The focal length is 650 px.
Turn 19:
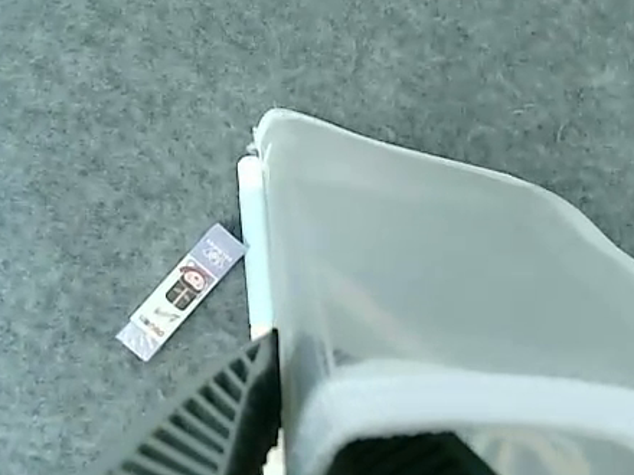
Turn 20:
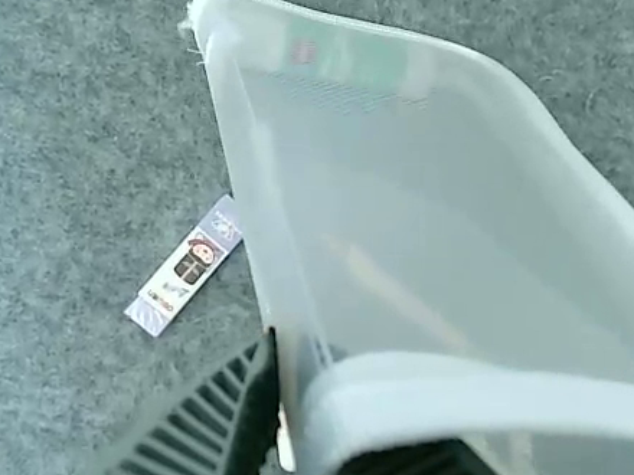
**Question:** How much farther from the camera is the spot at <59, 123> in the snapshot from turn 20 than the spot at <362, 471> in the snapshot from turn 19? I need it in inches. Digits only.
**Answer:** 6.3

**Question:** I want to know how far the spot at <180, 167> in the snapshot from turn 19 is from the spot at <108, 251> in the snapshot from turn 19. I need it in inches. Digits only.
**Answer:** 1.7

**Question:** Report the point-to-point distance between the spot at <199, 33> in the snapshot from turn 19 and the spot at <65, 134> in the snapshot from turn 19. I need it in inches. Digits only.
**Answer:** 2.6

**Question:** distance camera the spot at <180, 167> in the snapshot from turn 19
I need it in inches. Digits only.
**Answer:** 10.5

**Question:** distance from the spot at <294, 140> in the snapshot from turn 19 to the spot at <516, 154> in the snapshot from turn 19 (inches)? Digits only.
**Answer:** 3.9

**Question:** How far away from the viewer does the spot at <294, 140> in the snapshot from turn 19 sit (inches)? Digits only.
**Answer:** 10.4

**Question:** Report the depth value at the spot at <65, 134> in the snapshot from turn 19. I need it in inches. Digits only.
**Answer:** 10.3

